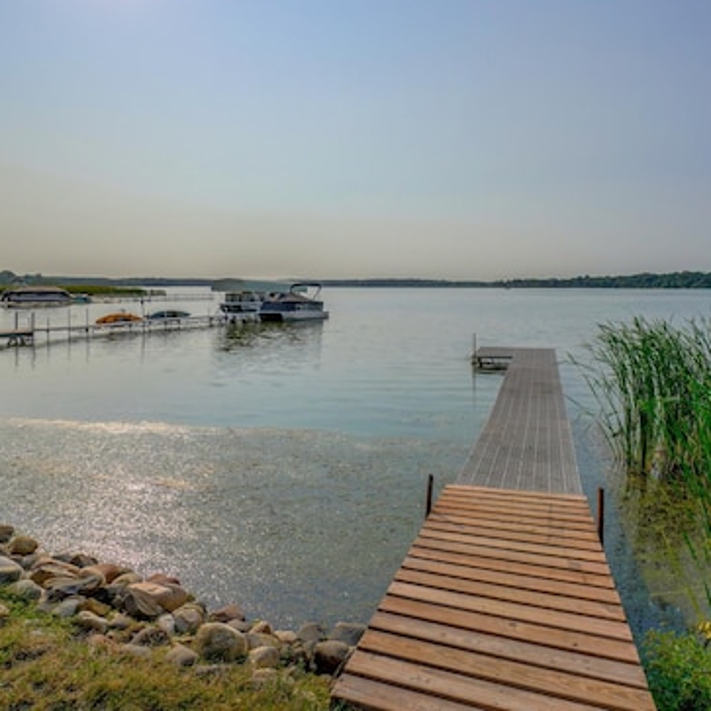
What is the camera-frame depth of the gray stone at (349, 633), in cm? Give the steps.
Edge pixels: (328, 630), (365, 630)
Actual size across the view: about 23.3 cm
Size in the image = 365 - 328 = 37 px
Focal length: about 580 px
Depth = focal length * actual size / size in the image = 580 * 23.3 / 37 = 365.2 cm
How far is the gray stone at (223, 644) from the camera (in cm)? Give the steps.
Edge pixels: (192, 642), (247, 642)
Actual size across the view: about 31.0 cm
Size in the image = 247 - 192 = 55 px
Depth = focal length * actual size / size in the image = 580 * 31.0 / 55 = 326.9 cm
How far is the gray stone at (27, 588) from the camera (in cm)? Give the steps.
Edge pixels: (5, 589), (44, 590)
Actual size across the view: about 24.9 cm
Size in the image = sqrt((44 - 5)^2 + (590 - 589)^2) = 39 px
Depth = focal length * actual size / size in the image = 580 * 24.9 / 39 = 370.3 cm
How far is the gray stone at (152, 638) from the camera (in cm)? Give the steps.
Edge pixels: (130, 641), (169, 638)
Actual size across the view: about 22.7 cm
Size in the image = sqrt((169 - 130)^2 + (641 - 638)^2) = 39 px
Depth = focal length * actual size / size in the image = 580 * 22.7 / 39 = 337.6 cm
